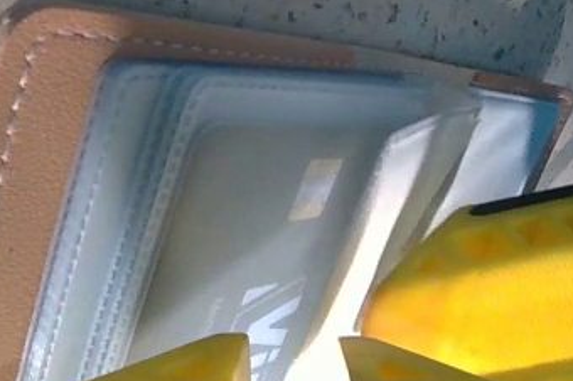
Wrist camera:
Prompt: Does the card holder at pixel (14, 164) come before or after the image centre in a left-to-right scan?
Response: Before.

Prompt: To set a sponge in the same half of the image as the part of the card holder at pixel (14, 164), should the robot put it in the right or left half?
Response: Left.

